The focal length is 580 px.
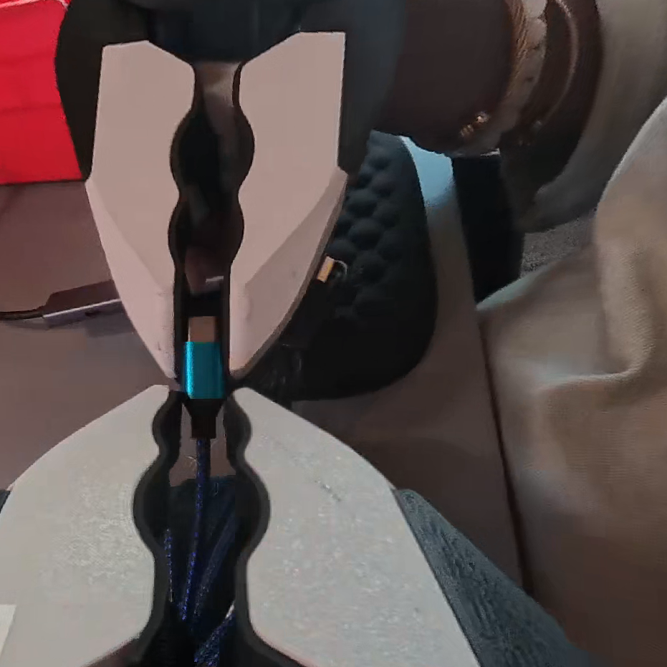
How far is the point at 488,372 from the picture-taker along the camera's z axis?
0.258 m

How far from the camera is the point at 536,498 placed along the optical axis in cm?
20.8

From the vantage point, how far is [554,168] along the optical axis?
318mm

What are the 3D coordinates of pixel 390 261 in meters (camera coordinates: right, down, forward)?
(0.021, -0.027, 0.274)

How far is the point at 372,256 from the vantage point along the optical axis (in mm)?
276

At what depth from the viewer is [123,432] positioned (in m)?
0.101

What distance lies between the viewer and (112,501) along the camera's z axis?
83mm

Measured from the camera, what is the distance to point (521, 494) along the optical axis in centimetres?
21.4

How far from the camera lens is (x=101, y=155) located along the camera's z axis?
0.150 meters

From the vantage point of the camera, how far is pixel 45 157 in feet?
1.152
